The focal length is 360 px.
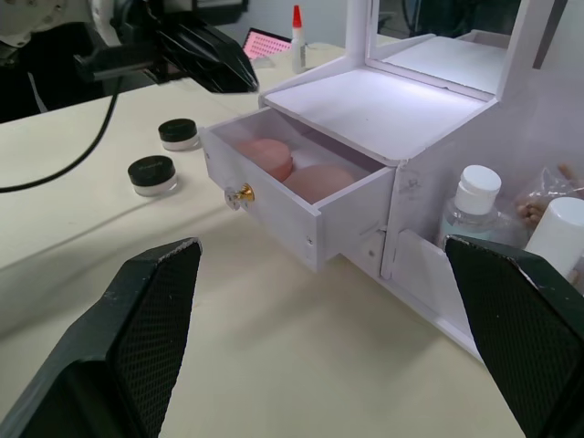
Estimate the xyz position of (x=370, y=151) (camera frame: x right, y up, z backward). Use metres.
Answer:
(0.052, 0.043, -0.241)

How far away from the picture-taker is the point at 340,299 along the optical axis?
0.981 ft

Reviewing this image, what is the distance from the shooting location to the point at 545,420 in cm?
6.4

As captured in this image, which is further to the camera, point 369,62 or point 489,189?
point 369,62

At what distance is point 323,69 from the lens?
35.7cm

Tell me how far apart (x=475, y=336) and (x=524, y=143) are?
12.41 inches

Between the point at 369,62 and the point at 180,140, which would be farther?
the point at 180,140

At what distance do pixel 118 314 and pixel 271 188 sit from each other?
172 mm

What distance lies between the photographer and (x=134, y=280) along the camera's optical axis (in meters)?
0.069

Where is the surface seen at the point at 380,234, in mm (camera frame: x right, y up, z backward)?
(65, -14, -267)

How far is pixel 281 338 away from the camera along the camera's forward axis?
0.897 feet

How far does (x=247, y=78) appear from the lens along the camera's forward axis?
7.59 inches

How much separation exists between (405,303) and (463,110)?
0.511 ft

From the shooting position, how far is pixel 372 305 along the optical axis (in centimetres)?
29.4

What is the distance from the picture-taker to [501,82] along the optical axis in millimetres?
263

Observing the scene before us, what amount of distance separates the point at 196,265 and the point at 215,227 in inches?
11.30
